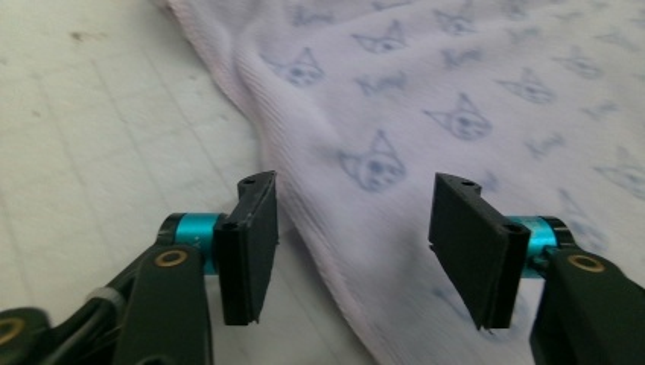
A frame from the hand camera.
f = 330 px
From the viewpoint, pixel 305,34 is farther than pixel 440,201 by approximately 60 mm.
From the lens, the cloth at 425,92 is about 155 mm away.
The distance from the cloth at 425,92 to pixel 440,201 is 80 mm.
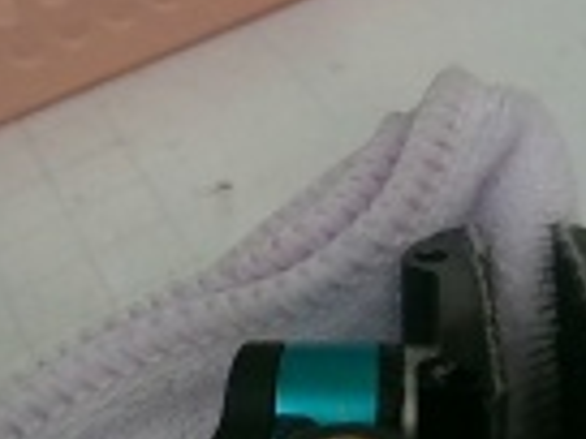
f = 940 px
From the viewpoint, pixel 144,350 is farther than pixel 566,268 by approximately 32 mm.
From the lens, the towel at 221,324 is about 134 mm away.
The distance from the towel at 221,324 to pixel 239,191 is 138 mm.
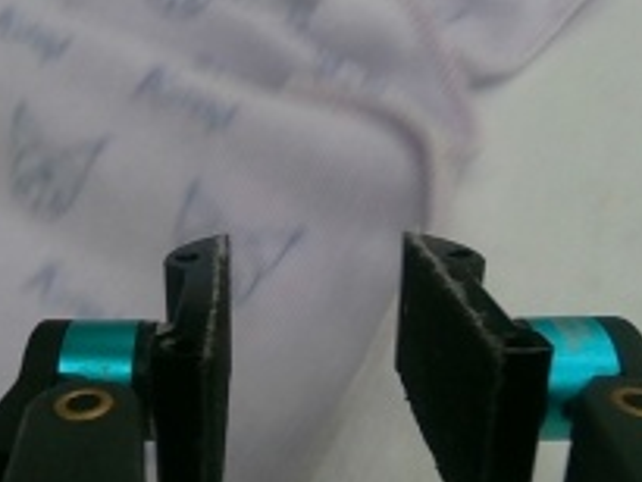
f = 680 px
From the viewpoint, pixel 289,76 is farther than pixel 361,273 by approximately 45 mm.
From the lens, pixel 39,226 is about 174 mm away.
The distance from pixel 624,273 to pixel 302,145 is 89 mm.
